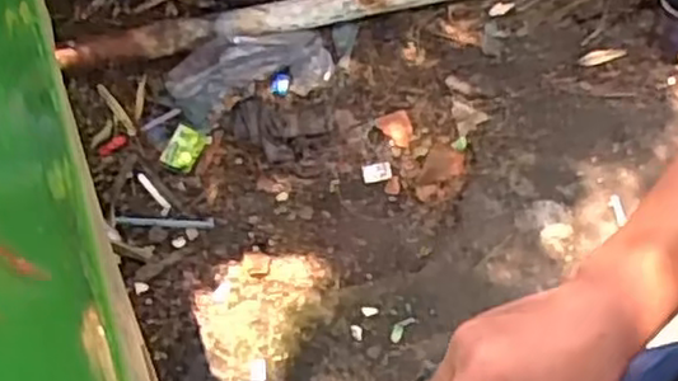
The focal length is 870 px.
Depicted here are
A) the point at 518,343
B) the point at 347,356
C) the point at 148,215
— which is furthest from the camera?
the point at 148,215

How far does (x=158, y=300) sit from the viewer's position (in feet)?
4.59

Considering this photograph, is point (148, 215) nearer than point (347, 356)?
No

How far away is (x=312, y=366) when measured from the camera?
131.8 centimetres

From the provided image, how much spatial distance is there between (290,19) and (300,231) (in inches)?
15.23

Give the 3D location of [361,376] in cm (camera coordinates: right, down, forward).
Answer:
(3.5, 28.3, 130.7)

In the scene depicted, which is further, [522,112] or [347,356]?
[522,112]

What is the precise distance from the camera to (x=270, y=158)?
1.51m

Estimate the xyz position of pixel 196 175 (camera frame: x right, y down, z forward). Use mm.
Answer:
(-247, -24, 1519)

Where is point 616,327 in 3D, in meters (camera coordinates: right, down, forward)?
(0.137, 0.068, 0.427)

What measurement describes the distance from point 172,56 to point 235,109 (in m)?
0.14

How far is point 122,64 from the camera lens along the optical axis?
154.1 cm

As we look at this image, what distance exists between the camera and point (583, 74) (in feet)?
5.13

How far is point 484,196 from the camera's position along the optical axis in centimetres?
145.0

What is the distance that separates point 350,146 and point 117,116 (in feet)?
1.36

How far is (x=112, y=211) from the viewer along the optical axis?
1.48m

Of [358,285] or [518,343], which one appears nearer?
[518,343]

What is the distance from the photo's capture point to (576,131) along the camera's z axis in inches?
59.17

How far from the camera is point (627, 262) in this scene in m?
0.43

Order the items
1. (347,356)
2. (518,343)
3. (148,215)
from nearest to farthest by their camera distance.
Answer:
(518,343)
(347,356)
(148,215)

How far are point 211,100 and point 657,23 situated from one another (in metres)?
0.81

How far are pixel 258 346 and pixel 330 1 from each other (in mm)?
628

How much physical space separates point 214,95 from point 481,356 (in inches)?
47.26
